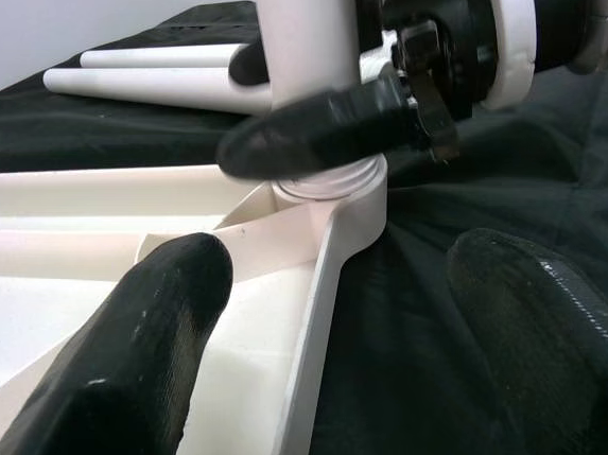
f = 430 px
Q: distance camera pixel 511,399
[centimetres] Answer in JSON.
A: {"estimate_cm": 7.4}
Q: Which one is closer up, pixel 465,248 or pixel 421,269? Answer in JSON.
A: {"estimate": "pixel 465,248"}
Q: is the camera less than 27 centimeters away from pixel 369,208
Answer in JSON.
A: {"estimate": true}
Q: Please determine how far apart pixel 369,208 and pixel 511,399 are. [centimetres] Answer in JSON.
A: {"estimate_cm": 13.7}
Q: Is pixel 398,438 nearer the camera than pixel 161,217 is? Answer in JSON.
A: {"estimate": true}
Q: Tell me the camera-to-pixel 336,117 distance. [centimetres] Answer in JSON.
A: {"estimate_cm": 14.7}
